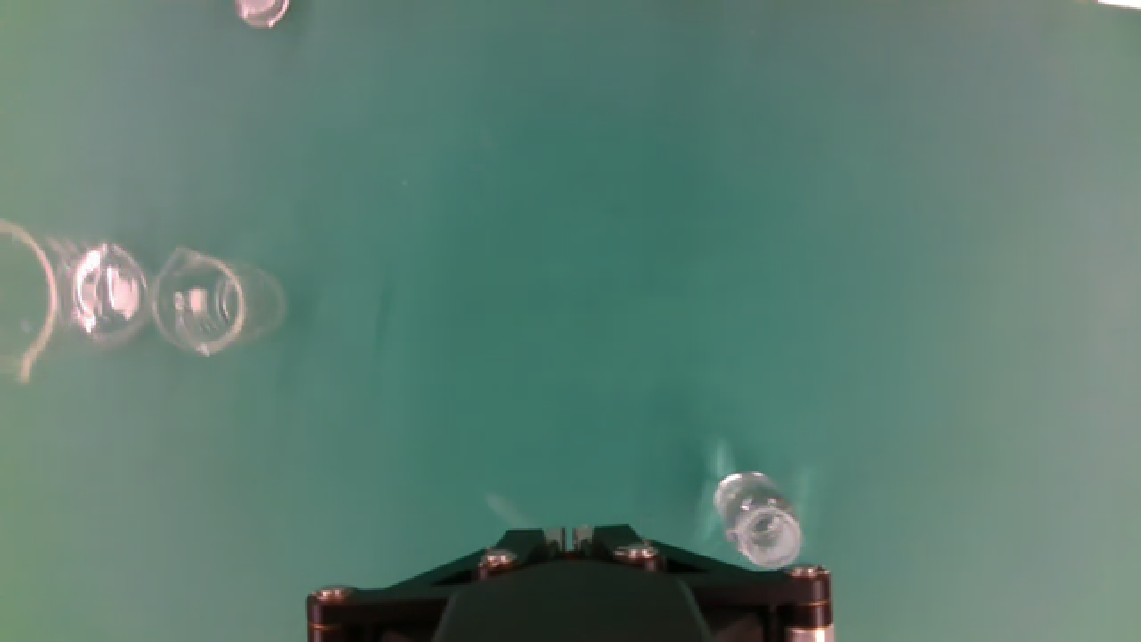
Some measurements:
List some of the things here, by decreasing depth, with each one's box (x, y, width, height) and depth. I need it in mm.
- clear glass beaker: [0, 221, 148, 162], 575 mm
- clear glass beaker: [152, 248, 135, 109], 564 mm
- clear glass beaker: [715, 473, 87, 96], 488 mm

